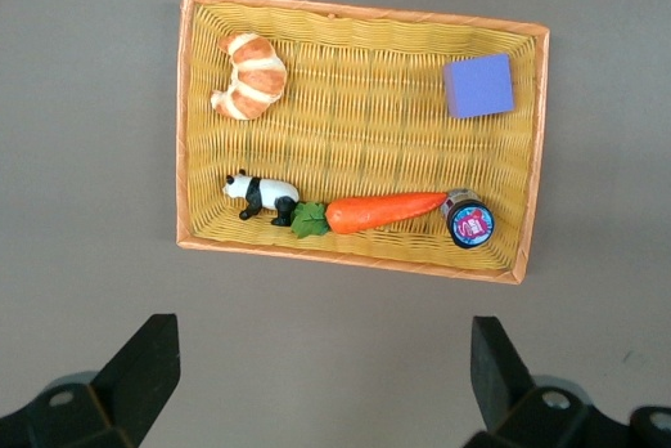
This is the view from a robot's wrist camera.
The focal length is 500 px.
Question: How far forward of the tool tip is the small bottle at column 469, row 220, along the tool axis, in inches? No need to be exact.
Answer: approximately 14 in

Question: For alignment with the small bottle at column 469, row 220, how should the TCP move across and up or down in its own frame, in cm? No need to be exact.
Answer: 13 cm right; 3 cm down

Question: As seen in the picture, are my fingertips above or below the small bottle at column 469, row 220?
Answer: below

